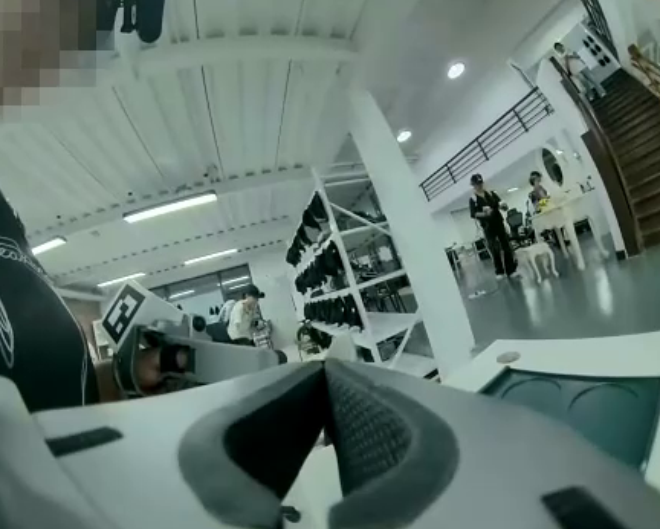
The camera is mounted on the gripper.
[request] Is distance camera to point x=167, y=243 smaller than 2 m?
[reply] no
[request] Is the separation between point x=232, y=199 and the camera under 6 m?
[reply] yes
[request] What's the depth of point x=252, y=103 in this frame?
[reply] 1.79 m
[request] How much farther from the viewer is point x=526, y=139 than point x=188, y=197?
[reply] 2.07 m
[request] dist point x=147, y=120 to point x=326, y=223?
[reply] 1.88 m
